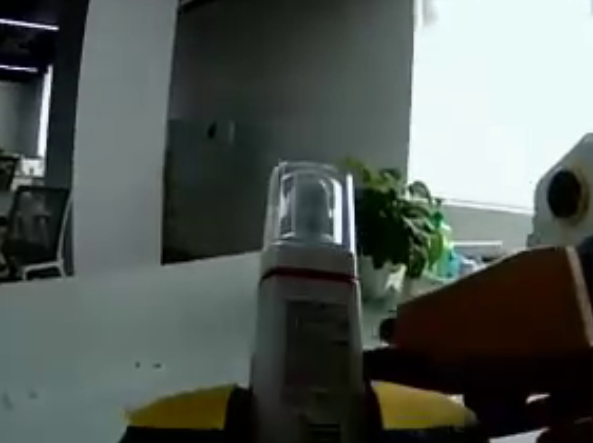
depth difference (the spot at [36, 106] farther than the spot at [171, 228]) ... 0.9m.
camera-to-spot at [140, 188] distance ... 3.1m.
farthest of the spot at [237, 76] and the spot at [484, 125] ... The spot at [237, 76].
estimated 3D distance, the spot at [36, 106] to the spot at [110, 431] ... 5.6m.
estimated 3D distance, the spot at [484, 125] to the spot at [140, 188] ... 2.3m.
